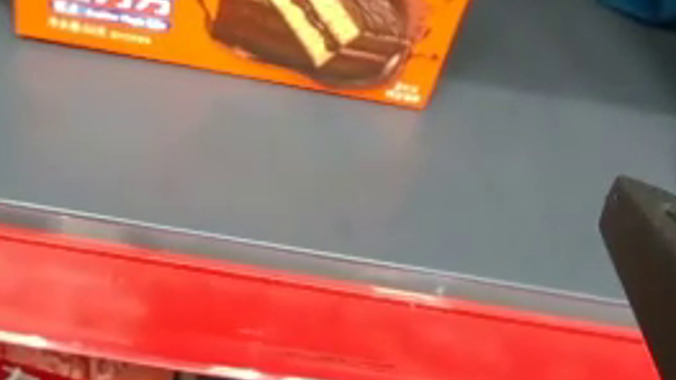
Operator: What distance separates pixel column 492, row 350 from the camera? No need to be exact. Use a full sentence.
Robot: The distance between the lens and pixel column 492, row 350 is 31 centimetres.
Operator: What distance separates pixel column 538, row 250 from the camera? No need to be exact. Use a full sentence.
Robot: The distance between the lens and pixel column 538, row 250 is 33 centimetres.
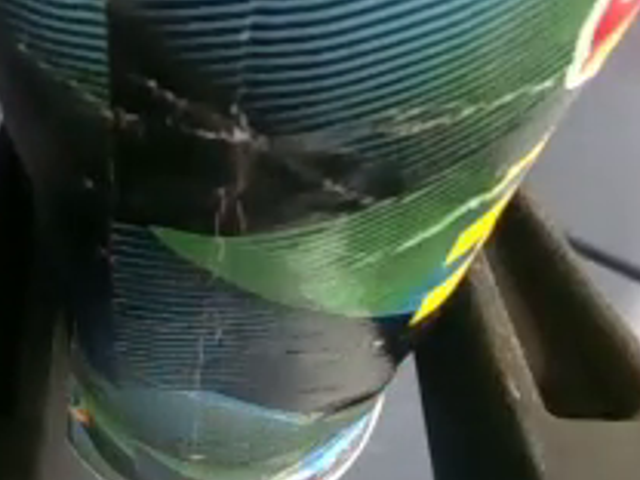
Operator: What distance separates pixel column 13, row 35 from the camera? No need to be exact. Use a full sentence.
Robot: The distance between the lens and pixel column 13, row 35 is 6 centimetres.
Operator: What distance separates pixel column 90, row 250 from the camera? No need to be exact. Use a full sentence.
Robot: The distance between the lens and pixel column 90, row 250 is 8 centimetres.
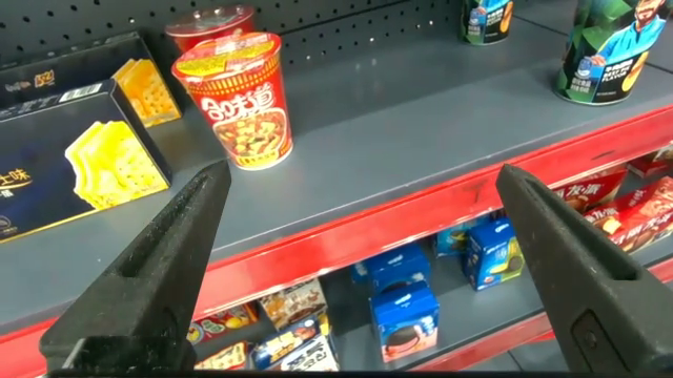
Operator: What distance separates pixel column 367, row 338 from the camera? No need to be exact. Use a full sentence.
Robot: The distance between the lens and pixel column 367, row 338 is 62 centimetres.
Operator: What distance separates pixel column 655, row 209 from the camera? No need to be exact. Use a full sentence.
Robot: The distance between the lens and pixel column 655, row 209 is 58 centimetres.
